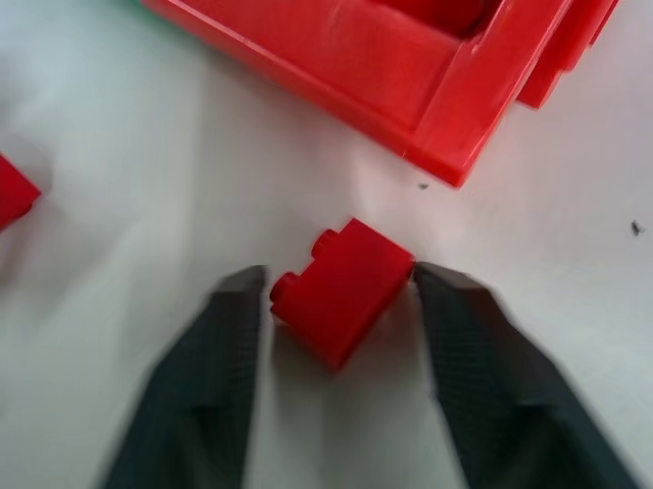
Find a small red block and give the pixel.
(342, 287)
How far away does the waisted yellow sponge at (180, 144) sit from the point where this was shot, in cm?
There isn't a waisted yellow sponge in this view.
